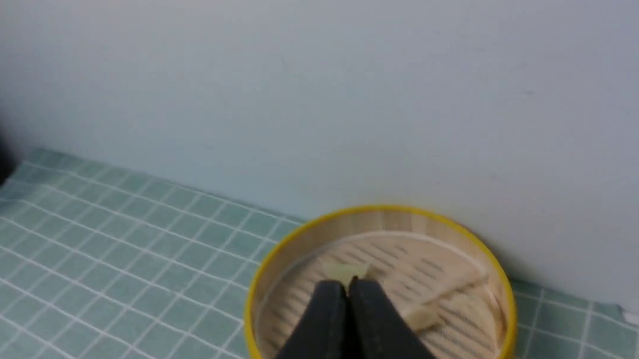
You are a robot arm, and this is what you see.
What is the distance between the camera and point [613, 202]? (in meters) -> approximately 0.457 m
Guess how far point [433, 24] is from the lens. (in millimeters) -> approximately 428 mm
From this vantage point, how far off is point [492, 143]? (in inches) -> approximately 18.7 in
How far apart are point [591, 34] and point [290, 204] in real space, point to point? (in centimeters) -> approximately 38.8 cm
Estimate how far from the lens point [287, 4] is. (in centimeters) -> approximately 47.7 cm
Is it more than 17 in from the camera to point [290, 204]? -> yes
